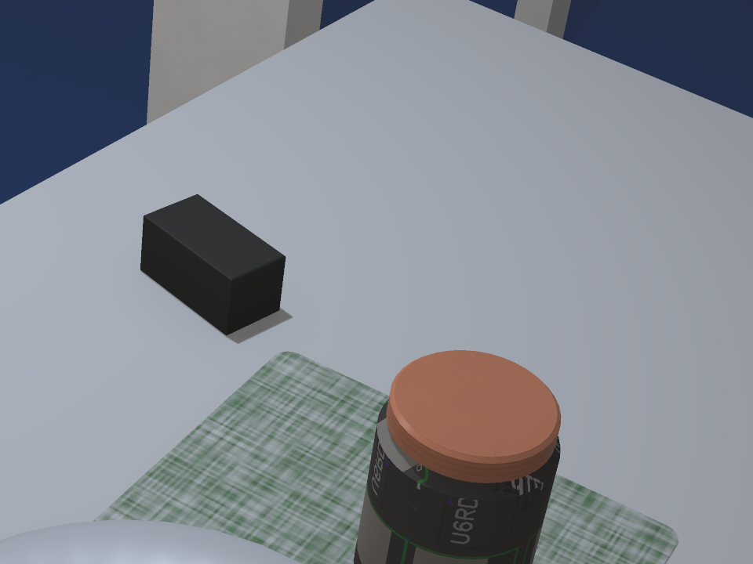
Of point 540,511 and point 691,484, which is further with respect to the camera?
point 691,484

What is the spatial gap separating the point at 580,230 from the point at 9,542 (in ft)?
1.47

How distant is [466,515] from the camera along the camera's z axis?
719mm

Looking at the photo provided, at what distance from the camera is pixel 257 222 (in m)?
1.03

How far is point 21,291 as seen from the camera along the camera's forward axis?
0.94m

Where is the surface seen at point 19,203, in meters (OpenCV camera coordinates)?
(-0.214, -0.047, 1.009)

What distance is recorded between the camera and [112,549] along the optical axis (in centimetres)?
77.0

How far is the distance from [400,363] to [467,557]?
0.698 feet

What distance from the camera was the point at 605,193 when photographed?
1.10 m

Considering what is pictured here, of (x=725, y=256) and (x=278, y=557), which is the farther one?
(x=725, y=256)

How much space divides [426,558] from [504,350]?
0.774 ft

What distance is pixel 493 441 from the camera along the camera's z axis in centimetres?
71.6

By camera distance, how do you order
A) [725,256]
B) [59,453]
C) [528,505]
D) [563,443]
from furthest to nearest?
[725,256]
[563,443]
[59,453]
[528,505]

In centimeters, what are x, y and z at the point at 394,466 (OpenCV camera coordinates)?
(0.8, 8.0, 72.6)

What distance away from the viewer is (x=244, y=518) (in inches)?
32.14

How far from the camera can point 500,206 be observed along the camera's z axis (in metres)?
1.08

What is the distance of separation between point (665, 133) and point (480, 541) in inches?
20.63
